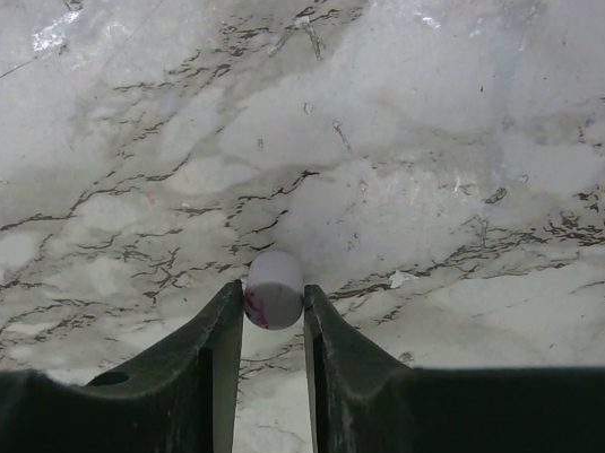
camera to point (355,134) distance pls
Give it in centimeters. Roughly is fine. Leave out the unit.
14

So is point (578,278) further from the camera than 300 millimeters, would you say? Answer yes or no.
no

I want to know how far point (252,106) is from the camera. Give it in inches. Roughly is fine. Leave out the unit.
5

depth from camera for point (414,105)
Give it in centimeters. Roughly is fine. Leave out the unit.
14

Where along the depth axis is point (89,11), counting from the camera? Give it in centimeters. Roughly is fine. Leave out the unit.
13

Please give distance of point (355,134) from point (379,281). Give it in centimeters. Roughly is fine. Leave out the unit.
6

